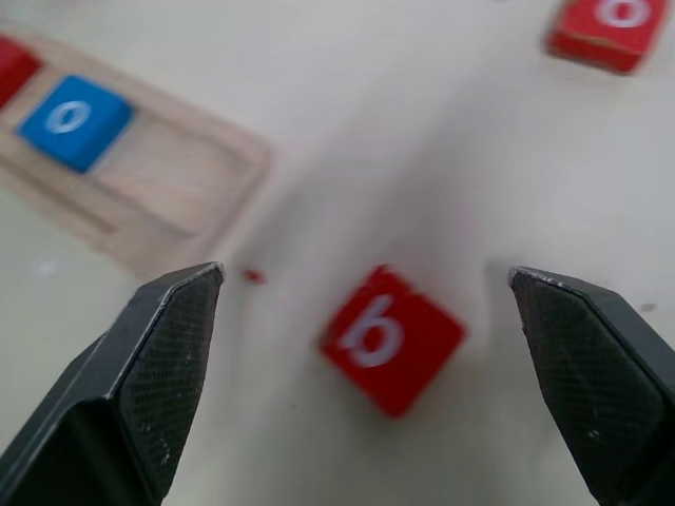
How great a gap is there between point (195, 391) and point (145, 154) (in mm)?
107

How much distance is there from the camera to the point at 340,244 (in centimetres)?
13.2

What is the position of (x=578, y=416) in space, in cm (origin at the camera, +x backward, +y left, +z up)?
(-7.4, -4.4, -3.0)

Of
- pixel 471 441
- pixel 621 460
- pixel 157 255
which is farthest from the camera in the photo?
pixel 157 255

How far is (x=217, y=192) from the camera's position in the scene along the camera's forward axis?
14.6 centimetres

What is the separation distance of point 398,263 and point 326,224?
0.090ft

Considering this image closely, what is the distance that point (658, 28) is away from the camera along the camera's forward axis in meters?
0.134

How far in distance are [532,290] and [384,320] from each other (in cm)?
3.9

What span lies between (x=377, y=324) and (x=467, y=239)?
0.038 meters

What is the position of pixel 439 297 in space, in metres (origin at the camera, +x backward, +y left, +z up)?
(-0.117, -0.030, -0.013)

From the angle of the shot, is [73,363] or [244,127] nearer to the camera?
[73,363]

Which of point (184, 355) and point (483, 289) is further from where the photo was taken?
point (483, 289)

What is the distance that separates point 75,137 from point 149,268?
0.198 ft

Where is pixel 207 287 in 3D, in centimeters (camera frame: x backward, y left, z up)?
(-9.3, 2.8, -0.8)

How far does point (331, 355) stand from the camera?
0.378ft

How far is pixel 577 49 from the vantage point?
0.138 m

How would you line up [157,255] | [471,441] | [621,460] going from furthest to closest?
[157,255], [471,441], [621,460]

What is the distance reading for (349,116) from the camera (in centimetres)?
15.0

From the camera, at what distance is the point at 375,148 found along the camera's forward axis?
14.4 centimetres

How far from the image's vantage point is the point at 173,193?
0.148 meters

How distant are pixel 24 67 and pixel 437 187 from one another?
177mm

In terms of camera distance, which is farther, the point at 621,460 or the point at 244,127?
the point at 244,127

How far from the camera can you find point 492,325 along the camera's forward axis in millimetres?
111
